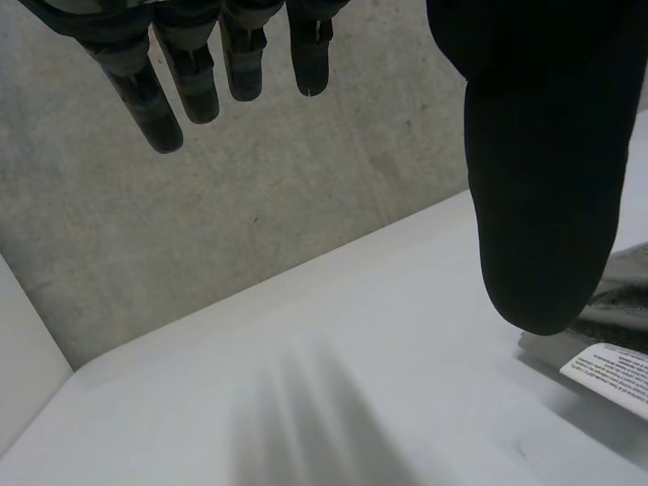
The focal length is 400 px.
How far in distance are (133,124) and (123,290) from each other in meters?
0.258

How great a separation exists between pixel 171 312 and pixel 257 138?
12.46 inches

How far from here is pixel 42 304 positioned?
60.4 cm

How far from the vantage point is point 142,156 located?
0.606 m

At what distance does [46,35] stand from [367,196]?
1.742 feet

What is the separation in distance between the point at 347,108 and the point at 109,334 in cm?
53.5

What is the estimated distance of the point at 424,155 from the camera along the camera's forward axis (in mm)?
709

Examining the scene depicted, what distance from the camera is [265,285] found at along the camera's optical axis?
650 millimetres

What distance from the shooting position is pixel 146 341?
607 millimetres

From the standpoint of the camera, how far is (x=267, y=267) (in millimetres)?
674

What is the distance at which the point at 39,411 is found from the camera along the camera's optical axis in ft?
1.641

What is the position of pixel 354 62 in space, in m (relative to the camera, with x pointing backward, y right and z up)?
(-0.657, 0.050, 0.306)

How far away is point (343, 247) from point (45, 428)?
46.8 cm

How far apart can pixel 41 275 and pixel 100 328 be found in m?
0.118

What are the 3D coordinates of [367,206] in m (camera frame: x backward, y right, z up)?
(-0.698, 0.074, 0.071)

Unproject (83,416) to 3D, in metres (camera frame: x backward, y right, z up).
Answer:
(-0.445, -0.273, -0.192)

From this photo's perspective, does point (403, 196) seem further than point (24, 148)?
Yes

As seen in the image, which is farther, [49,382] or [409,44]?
[409,44]

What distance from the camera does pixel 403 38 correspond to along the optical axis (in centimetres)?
66.9

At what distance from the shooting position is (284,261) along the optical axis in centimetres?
67.8
